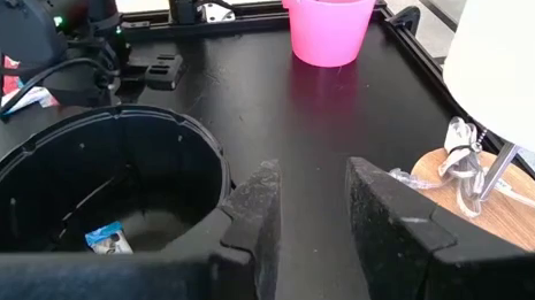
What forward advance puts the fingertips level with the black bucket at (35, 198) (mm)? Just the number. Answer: 162
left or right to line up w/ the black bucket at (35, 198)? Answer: left
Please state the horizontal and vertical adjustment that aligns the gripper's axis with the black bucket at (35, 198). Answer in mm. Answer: 205 to the left, 111 down
